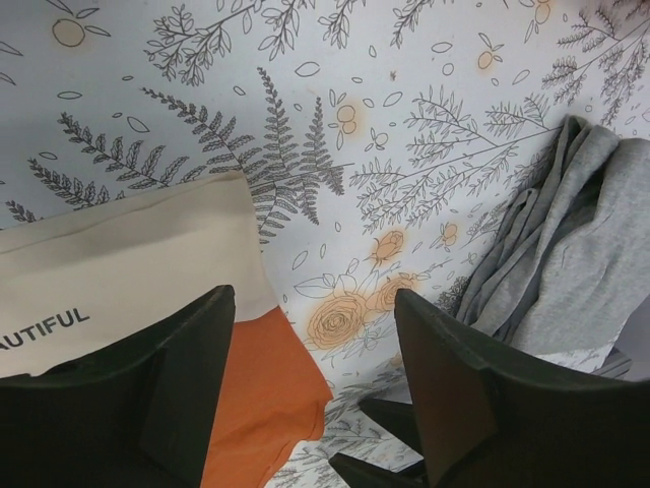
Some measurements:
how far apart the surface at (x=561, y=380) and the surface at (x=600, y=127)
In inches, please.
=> 8.5 in
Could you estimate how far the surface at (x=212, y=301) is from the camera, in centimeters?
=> 12.4 cm
